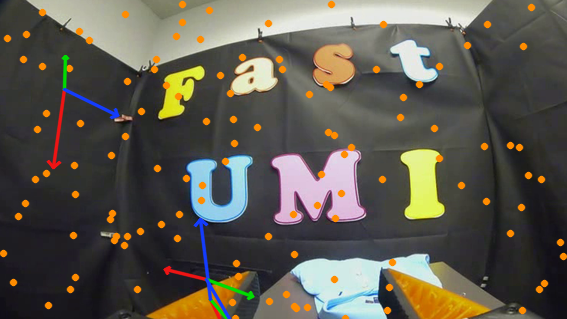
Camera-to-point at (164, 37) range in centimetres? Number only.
217.9
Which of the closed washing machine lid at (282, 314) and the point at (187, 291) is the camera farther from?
point at (187, 291)
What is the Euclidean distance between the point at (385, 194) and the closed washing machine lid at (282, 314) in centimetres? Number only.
66.5
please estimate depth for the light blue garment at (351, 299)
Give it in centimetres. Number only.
31.6
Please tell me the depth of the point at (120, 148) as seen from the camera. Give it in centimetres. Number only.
126.6
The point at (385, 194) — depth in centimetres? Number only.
85.3
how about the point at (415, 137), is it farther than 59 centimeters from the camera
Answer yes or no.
Yes
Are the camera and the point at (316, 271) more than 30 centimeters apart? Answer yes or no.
Yes
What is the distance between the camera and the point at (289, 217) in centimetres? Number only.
94.4
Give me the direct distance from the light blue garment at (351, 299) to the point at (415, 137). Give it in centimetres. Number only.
76.8
